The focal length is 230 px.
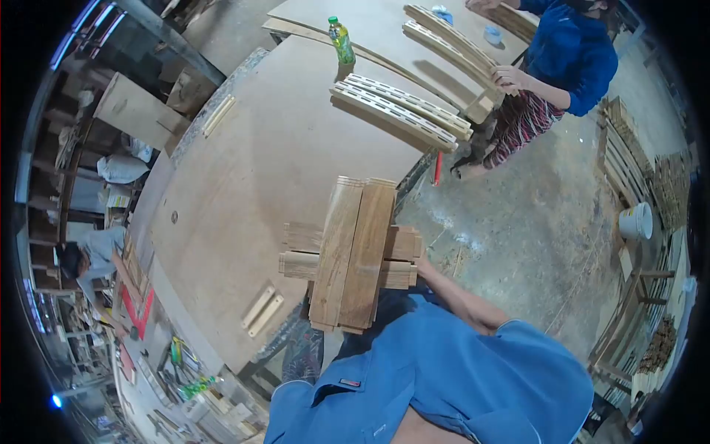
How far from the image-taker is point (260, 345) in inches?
25.38

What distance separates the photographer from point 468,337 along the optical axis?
28.2 centimetres

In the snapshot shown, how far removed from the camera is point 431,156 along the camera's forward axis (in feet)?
2.185

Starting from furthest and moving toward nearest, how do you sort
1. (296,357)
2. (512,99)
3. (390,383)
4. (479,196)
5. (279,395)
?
(479,196) > (512,99) > (296,357) > (279,395) > (390,383)

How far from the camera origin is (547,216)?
131.3cm

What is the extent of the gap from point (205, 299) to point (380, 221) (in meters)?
0.776

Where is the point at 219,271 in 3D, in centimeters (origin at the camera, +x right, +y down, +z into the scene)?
(-50.2, 17.2, 68.1)

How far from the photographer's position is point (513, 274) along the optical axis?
1.316 m

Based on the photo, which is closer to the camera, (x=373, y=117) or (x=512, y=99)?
(x=373, y=117)

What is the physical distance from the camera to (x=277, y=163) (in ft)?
2.271

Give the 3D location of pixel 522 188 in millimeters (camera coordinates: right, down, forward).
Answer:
(1202, -259, 1356)

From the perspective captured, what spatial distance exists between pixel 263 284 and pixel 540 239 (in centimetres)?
177.8

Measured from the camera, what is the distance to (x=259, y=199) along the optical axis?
685 mm

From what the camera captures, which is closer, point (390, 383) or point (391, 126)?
point (390, 383)

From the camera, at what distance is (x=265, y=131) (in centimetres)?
72.5

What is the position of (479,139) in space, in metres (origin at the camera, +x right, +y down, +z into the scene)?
(0.904, -0.633, 1.466)

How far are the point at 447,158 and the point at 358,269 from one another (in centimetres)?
135.3

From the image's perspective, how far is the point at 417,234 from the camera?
1.245ft

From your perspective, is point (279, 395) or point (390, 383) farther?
point (279, 395)

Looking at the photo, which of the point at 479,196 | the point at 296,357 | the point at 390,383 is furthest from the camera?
the point at 479,196

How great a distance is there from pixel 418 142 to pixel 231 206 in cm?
65.4

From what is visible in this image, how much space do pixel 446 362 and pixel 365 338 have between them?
0.651ft

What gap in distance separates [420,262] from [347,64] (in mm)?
744
